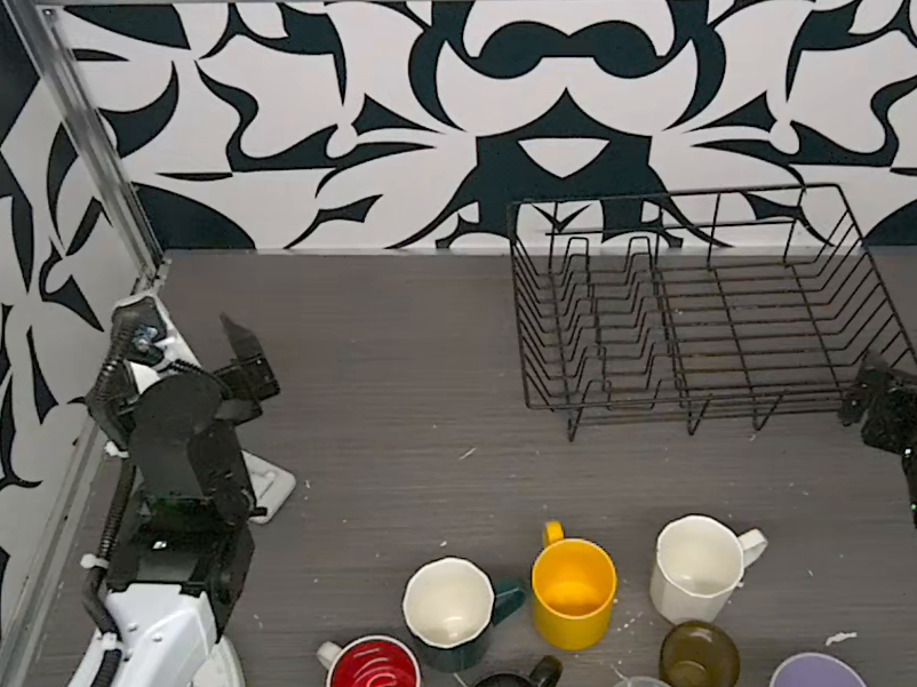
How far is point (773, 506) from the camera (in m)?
0.99
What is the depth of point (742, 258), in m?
1.24
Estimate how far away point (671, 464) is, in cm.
102.5
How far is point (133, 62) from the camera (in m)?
1.04
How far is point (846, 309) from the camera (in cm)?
111.0
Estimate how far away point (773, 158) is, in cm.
117.4
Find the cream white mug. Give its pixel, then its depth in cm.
(699, 561), 88.8 cm
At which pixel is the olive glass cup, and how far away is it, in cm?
(701, 662), 85.9 cm
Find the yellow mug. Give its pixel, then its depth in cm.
(573, 585), 90.2 cm
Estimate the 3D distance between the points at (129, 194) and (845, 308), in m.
0.97
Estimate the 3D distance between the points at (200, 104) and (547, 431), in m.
0.60
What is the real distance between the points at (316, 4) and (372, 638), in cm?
69.5
